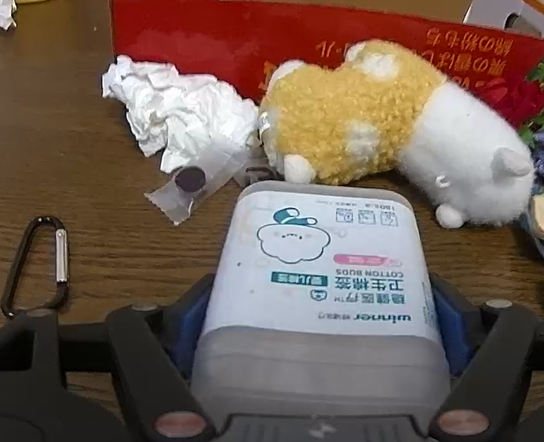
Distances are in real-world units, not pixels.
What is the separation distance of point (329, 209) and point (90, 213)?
11.9cm

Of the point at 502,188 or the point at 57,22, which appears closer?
the point at 502,188

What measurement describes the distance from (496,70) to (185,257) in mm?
218

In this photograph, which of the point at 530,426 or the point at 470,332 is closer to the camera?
the point at 530,426

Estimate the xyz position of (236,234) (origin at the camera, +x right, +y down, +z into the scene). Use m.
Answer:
(-0.010, 0.004, 0.139)

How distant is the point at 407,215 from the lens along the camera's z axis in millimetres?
147

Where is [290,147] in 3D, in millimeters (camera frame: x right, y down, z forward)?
(7, -31, 201)

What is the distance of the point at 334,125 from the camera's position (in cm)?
20.3

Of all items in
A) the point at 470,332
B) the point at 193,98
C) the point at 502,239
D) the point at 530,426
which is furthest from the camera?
the point at 193,98

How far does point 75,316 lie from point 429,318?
12.5 cm

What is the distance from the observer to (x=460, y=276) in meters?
0.20

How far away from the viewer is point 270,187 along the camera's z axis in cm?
15.6

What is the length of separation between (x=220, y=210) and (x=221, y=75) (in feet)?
0.30

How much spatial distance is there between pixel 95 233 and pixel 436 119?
0.16m

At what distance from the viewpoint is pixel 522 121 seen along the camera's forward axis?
0.789 ft

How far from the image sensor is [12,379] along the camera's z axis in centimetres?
6.9

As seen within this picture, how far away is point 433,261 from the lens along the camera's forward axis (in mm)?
203

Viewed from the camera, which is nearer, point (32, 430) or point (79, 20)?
point (32, 430)

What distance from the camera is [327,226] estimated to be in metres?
0.14

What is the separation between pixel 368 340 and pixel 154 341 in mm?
50

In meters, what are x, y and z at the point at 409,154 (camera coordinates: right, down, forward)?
(0.064, -0.030, 0.219)

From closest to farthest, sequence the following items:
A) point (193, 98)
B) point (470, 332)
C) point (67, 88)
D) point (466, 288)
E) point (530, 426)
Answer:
point (530, 426) < point (470, 332) < point (466, 288) < point (193, 98) < point (67, 88)

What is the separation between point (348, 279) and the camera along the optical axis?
0.410ft
